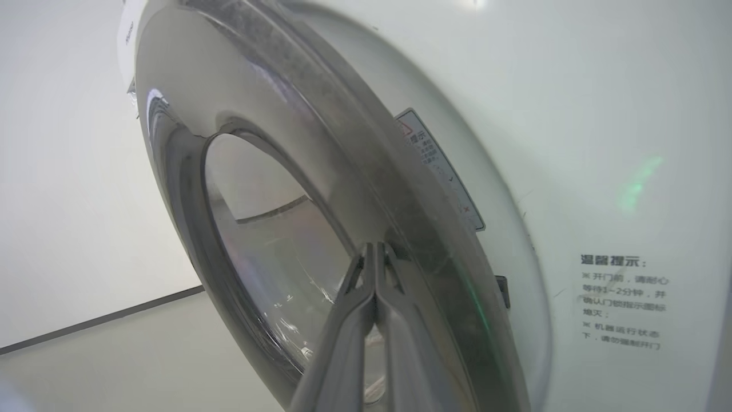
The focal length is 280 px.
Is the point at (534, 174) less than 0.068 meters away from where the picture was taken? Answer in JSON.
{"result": false}
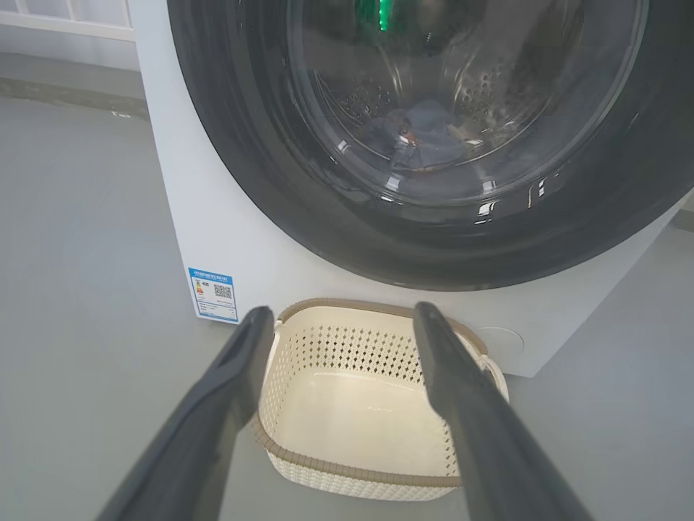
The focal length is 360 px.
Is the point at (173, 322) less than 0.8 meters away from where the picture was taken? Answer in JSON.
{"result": true}
